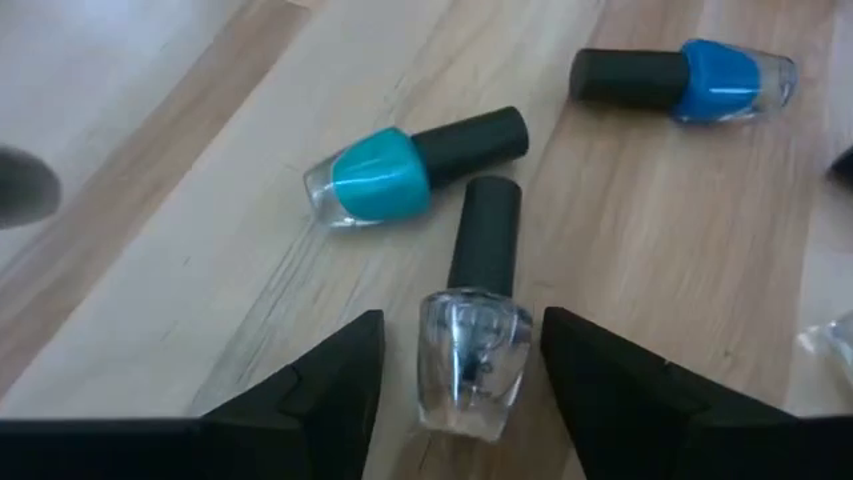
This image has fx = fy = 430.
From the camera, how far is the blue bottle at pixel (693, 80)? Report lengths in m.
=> 0.126 m
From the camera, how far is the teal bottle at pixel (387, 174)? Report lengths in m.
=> 0.112 m
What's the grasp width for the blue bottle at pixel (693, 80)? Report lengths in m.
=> 0.023 m
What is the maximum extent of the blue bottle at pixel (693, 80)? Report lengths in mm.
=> 67 mm
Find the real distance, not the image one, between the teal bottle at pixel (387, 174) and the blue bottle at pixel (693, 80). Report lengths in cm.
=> 9.5 cm
